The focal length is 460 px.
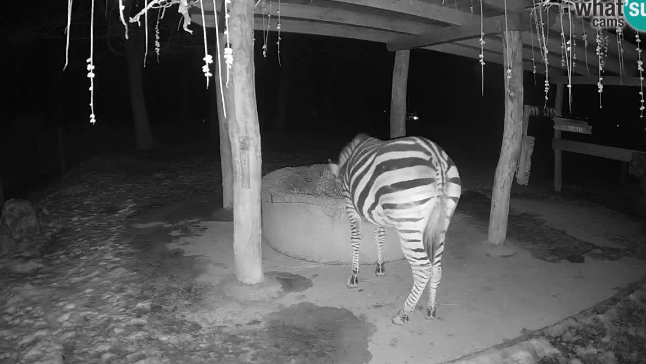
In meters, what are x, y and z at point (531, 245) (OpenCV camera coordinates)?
(2.85, 0.87, 6.33)

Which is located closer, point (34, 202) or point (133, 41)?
point (34, 202)

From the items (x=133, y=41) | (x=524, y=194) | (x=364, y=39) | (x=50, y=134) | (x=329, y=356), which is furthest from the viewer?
(x=50, y=134)

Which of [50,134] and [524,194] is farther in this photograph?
[50,134]

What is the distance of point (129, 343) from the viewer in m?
3.92

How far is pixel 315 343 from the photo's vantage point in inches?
156

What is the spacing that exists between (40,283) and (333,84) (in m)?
29.6

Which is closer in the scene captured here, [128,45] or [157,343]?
[157,343]

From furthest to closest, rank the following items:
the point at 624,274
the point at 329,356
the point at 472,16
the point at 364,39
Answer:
1. the point at 364,39
2. the point at 472,16
3. the point at 624,274
4. the point at 329,356

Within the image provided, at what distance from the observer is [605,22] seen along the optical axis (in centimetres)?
503

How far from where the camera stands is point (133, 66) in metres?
15.7

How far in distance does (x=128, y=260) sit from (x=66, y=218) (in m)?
2.70

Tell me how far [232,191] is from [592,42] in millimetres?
6417

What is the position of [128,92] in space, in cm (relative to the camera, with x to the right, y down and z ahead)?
(-1567, -719, 3671)

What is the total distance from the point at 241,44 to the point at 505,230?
4.22 meters

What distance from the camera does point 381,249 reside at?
544 centimetres

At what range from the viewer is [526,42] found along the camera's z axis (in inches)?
292

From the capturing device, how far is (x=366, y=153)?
4.96m

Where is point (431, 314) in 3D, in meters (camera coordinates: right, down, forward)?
(1.03, 1.26, 4.41)

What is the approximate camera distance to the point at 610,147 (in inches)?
333

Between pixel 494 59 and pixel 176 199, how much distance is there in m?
6.79

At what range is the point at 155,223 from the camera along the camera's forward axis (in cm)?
740

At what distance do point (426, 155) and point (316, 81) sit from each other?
29463mm
